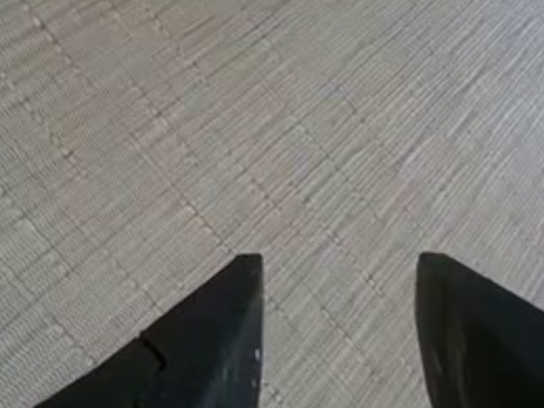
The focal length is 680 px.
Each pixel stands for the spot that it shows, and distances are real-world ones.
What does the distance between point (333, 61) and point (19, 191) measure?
0.130 m

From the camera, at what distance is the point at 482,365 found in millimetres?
79

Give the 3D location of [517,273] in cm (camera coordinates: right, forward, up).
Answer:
(10.1, 28.4, -2.8)

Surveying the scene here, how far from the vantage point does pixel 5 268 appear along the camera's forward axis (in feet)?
0.616

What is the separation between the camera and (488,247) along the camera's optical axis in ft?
0.917

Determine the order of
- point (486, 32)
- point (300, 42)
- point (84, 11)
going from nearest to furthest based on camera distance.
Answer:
point (84, 11) < point (300, 42) < point (486, 32)

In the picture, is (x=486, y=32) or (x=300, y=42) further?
(x=486, y=32)

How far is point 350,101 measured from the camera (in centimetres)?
26.2

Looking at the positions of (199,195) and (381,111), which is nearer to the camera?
(199,195)

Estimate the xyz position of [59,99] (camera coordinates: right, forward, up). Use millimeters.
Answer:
(-66, 206, 32)

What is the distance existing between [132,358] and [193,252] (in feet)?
0.481

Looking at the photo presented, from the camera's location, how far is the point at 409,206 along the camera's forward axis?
0.867ft

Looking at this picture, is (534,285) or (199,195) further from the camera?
(534,285)

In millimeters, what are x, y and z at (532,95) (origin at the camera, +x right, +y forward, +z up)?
(121, 316, 51)

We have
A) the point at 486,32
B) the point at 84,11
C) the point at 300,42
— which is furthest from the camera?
the point at 486,32

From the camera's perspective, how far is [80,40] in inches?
8.41

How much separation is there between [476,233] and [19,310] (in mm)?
178

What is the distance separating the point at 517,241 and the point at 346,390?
10.7cm

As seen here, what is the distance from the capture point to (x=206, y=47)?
0.236 metres

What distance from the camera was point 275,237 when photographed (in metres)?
0.232

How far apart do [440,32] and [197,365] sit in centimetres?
25.8

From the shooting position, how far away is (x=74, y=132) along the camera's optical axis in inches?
8.12
